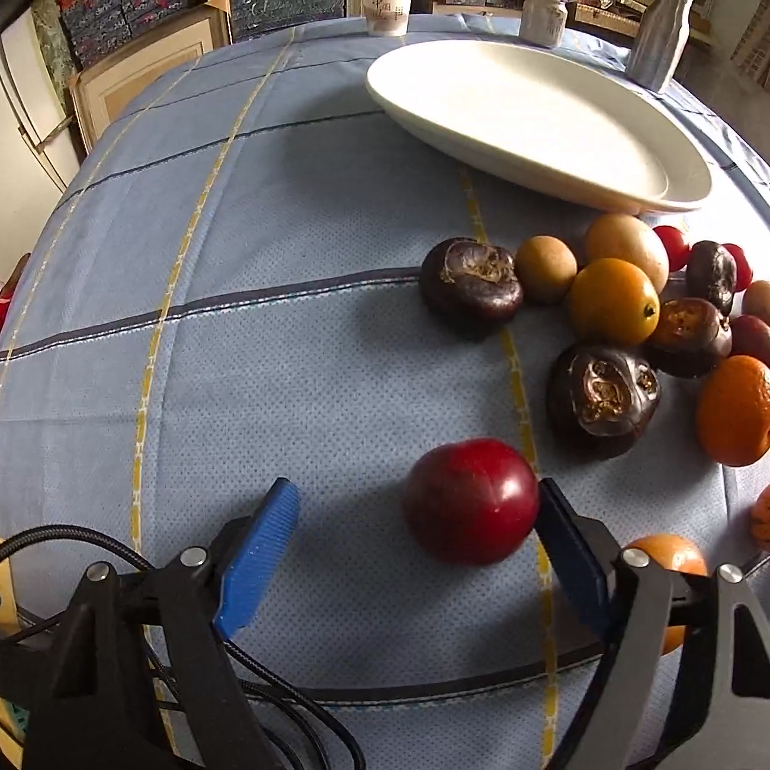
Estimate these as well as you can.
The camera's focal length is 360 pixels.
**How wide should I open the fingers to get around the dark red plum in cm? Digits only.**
3.7

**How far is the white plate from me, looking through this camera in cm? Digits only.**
20.5

